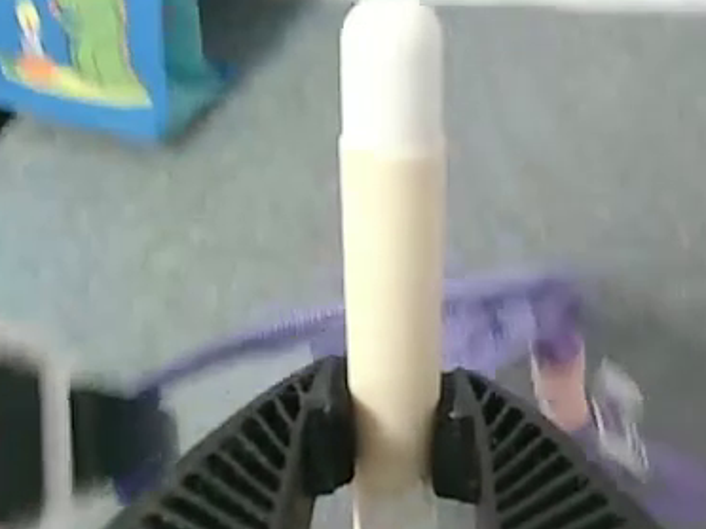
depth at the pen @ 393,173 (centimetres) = 11
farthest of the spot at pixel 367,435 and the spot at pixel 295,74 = spot at pixel 295,74
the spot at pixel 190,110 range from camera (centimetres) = 59
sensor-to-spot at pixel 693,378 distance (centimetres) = 36
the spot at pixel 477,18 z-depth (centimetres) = 55
